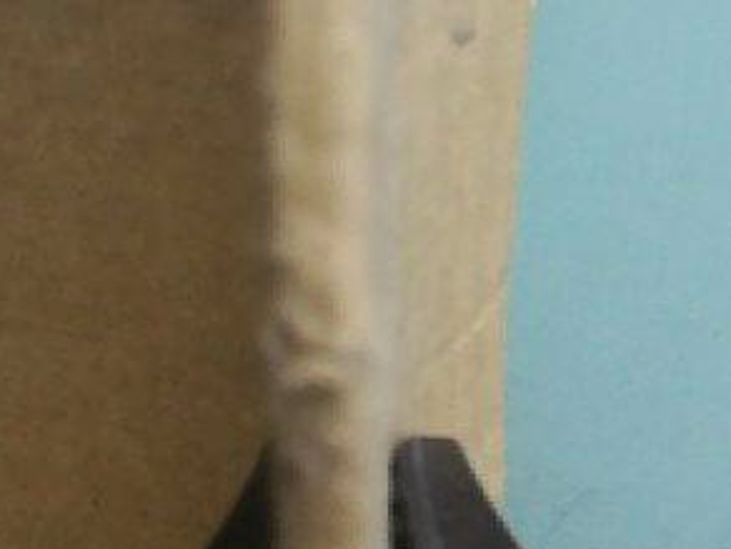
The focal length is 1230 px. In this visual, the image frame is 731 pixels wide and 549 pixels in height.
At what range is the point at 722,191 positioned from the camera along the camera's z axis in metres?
0.462

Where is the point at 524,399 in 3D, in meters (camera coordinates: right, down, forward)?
(0.056, 0.044, 0.440)

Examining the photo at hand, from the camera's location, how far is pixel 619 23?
49.3cm

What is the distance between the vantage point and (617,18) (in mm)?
494

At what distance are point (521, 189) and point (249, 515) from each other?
1.240 feet

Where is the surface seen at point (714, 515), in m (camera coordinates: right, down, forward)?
(0.116, 0.079, 0.420)

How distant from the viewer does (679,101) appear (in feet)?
1.567

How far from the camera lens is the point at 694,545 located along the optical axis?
41.7cm

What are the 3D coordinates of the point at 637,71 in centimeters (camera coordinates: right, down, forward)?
(10.7, -8.0, 48.4)

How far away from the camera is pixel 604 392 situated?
1.437 feet

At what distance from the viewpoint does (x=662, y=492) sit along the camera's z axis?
42.4 cm

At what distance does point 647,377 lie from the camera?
1.438 ft

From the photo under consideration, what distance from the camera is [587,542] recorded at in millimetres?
423
